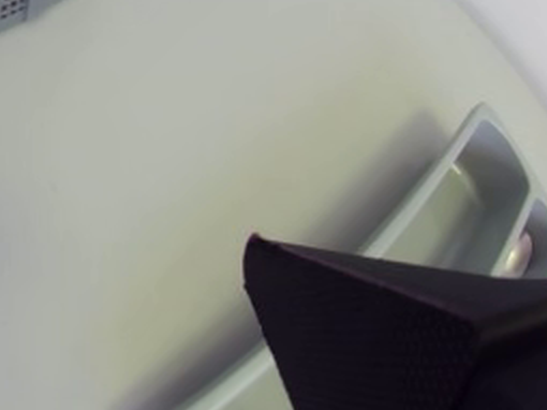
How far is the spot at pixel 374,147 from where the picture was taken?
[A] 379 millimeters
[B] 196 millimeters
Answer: A
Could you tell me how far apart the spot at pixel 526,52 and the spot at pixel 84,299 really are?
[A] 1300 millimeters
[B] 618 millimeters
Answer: B
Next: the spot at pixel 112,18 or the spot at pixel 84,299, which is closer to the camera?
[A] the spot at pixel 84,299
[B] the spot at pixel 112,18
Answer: A
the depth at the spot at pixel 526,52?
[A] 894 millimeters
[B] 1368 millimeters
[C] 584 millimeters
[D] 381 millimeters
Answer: C
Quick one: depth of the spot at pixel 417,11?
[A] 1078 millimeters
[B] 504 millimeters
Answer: B
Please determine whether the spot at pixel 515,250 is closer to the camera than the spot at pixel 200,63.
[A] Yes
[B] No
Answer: B
